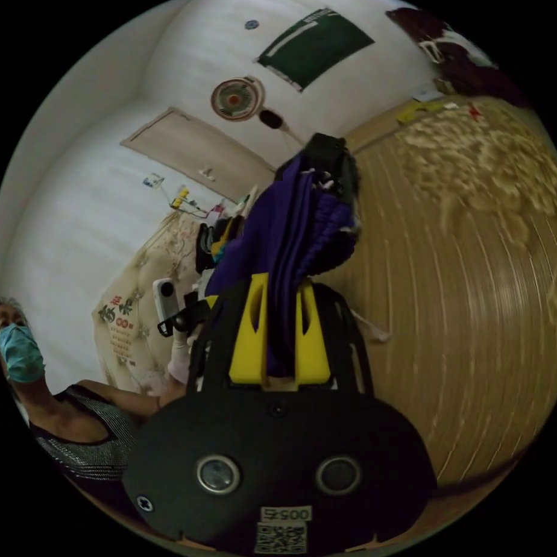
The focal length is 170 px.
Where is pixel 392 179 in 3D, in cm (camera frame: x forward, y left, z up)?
(36.2, -31.6, 28.0)

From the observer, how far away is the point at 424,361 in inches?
7.40

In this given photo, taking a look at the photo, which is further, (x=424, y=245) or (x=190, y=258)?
(x=190, y=258)

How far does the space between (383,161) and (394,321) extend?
1.649 feet

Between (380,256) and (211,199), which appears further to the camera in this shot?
(211,199)

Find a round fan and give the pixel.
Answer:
(235,99)

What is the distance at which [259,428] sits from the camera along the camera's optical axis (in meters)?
0.039

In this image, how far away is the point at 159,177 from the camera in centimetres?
127.2

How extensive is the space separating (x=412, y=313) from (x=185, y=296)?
133.2 cm

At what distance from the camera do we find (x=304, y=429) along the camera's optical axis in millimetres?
38

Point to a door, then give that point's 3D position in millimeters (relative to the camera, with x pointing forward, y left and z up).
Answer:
(191,147), at (1481, 1020, 1515)

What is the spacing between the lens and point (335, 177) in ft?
1.139

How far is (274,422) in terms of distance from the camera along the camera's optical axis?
41mm

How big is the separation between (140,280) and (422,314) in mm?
1509

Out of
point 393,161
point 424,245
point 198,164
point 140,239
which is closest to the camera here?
point 424,245

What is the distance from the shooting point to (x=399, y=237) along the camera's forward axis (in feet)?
1.003

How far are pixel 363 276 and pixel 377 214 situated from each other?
17.6 centimetres

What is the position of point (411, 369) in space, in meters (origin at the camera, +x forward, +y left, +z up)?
(0.201, -0.219, -0.150)

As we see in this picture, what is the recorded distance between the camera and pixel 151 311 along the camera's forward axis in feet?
3.381

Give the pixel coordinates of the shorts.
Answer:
(288,229)
